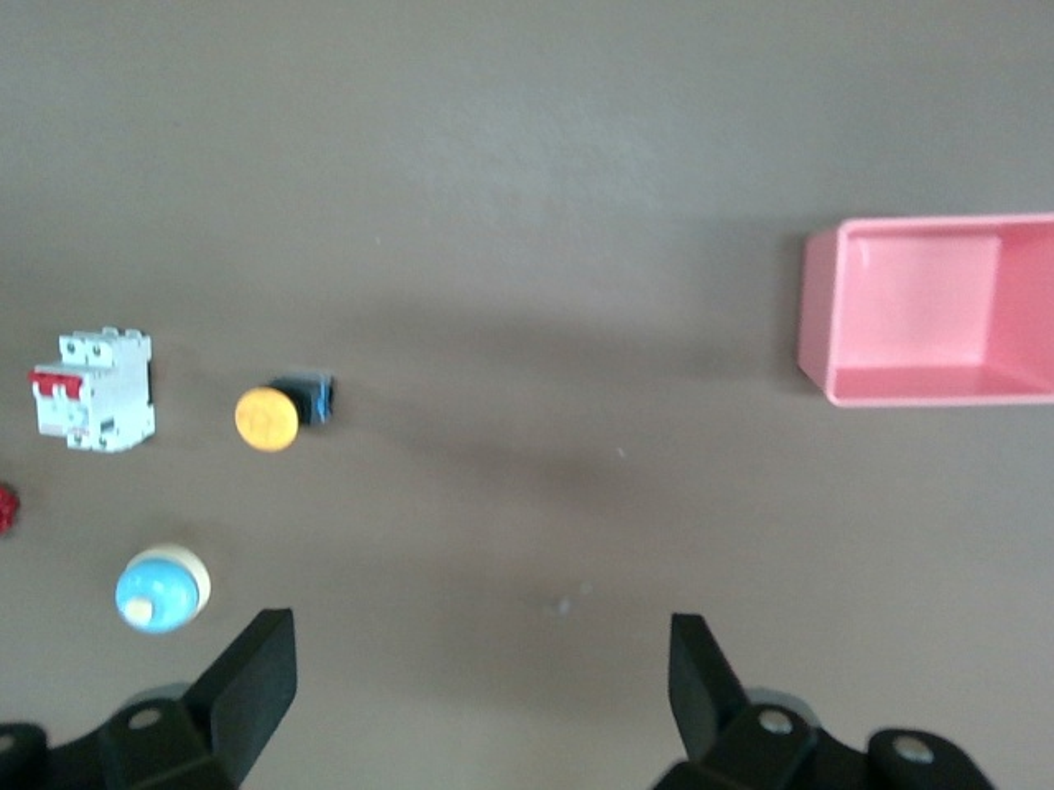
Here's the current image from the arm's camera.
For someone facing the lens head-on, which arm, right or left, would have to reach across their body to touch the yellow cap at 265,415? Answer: left
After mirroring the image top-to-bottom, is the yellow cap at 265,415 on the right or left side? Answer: left
